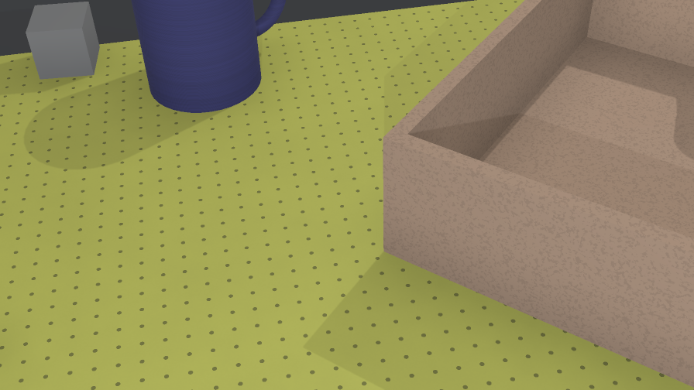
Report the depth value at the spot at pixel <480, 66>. 47.2 cm from the camera.
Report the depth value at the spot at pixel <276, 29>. 64.7 cm from the camera.
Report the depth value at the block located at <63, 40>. 58.9 cm from the camera.
